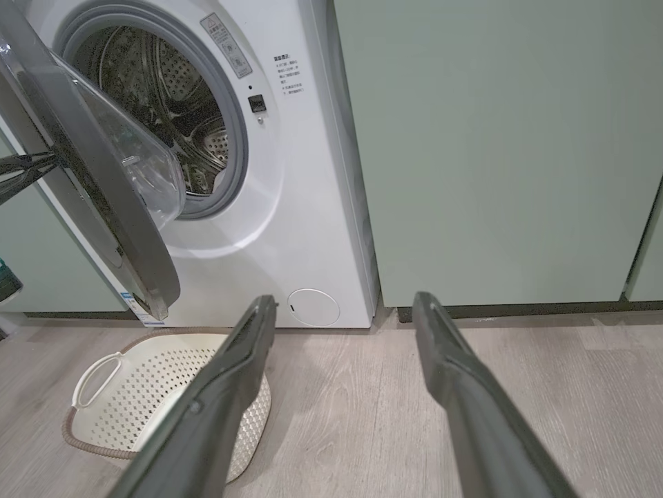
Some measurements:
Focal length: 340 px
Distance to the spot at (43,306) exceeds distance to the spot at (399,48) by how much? 55.2 centimetres.
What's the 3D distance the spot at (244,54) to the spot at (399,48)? 20.7 centimetres.
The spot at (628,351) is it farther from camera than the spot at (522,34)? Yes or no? Yes.
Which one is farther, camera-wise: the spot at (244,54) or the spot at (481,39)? The spot at (244,54).
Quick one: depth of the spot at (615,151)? 42.5 centimetres.
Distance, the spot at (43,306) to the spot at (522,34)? 126.0 centimetres.
